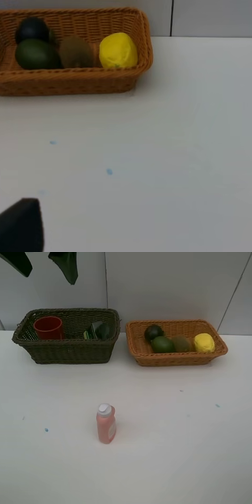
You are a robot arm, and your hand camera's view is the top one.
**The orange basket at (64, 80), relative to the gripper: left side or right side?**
left

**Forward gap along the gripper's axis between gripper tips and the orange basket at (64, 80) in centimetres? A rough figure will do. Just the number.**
34

